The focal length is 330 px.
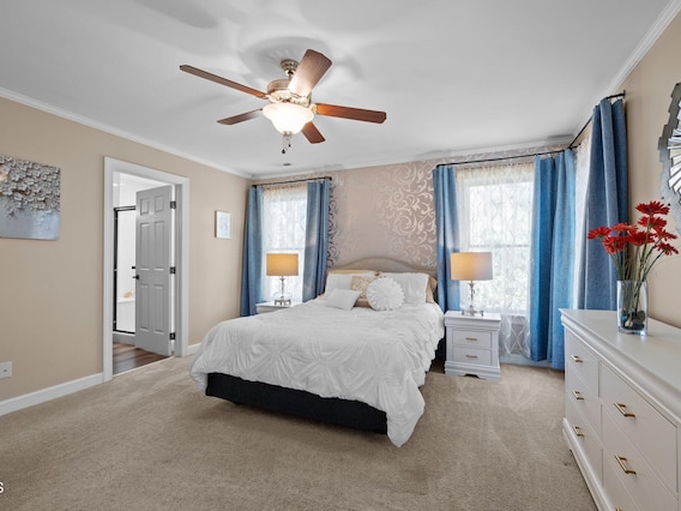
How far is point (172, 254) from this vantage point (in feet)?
14.1

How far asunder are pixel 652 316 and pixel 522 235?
1.96 meters

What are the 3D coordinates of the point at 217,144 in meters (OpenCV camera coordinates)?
(-1.47, -1.33, 3.96)

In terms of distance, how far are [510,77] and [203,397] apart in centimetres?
366

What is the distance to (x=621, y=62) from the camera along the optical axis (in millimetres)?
2219

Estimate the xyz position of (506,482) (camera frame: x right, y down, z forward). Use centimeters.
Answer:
(91, 124, 177)

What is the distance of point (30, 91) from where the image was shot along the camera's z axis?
107 inches

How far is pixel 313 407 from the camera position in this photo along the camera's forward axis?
2321 mm

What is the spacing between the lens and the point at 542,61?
225cm

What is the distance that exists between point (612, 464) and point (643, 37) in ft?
7.92

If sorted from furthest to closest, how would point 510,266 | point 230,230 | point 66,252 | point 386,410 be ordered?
point 230,230
point 510,266
point 66,252
point 386,410

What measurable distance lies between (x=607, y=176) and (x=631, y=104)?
1.64 feet

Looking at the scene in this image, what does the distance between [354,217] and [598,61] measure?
300 cm

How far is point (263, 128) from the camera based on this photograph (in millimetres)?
3449

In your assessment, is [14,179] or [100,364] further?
[100,364]

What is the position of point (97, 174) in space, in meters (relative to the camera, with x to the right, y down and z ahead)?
(-2.43, -0.81, 3.34)

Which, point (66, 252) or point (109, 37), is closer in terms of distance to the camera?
point (109, 37)

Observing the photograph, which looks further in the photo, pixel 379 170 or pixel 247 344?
pixel 379 170

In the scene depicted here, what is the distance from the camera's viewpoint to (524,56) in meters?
2.20

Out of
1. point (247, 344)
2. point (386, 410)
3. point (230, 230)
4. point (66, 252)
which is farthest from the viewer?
point (230, 230)

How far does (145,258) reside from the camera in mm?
4587

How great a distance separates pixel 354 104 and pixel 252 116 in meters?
0.91

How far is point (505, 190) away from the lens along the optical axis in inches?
152
